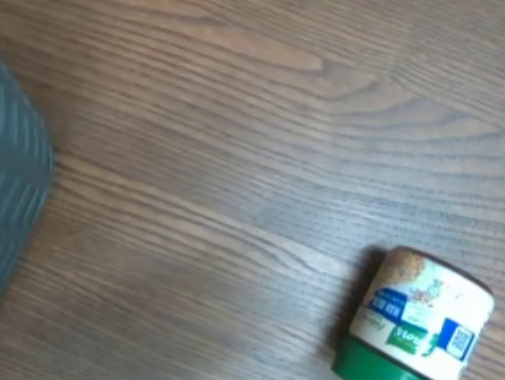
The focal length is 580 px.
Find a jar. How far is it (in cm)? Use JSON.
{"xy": [407, 349], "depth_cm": 30.6}
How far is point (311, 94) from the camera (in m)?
0.39
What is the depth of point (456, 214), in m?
0.38
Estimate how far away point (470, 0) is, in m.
0.40
